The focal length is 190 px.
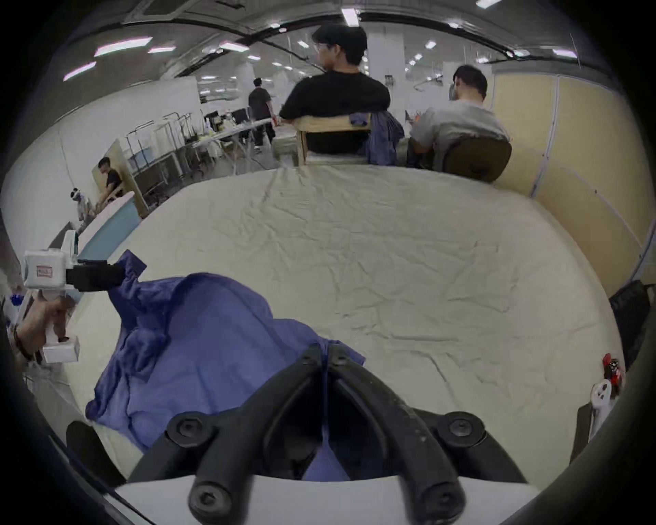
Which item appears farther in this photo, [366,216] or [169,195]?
[169,195]

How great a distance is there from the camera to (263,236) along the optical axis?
1.463 ft

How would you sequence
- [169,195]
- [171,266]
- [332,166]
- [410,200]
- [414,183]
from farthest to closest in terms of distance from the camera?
[169,195]
[332,166]
[414,183]
[410,200]
[171,266]

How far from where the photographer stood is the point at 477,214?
0.46 metres

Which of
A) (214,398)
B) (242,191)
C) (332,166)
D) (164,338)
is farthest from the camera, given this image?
(332,166)

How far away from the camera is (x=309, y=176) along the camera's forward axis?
2.302 feet

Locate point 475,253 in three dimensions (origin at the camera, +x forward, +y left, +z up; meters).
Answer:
(0.349, -0.325, 0.022)

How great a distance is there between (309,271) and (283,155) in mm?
1908

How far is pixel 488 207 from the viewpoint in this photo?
483 mm

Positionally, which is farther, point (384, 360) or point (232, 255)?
point (232, 255)

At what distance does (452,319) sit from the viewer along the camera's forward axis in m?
0.26

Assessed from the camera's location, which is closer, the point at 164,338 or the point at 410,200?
the point at 164,338

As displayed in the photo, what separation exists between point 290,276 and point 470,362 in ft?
1.09

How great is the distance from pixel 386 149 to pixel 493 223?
26.09 inches

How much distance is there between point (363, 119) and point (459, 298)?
87.2 centimetres

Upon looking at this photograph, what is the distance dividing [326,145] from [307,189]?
0.61 meters

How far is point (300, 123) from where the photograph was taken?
0.83 meters

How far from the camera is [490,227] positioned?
410 millimetres

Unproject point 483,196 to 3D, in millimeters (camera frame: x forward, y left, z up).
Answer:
(545, -578, 249)

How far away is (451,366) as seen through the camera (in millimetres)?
208

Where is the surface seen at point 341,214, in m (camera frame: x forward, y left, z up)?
(0.480, -0.033, 0.122)

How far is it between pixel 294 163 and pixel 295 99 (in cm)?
123.8

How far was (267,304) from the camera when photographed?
30.5 centimetres
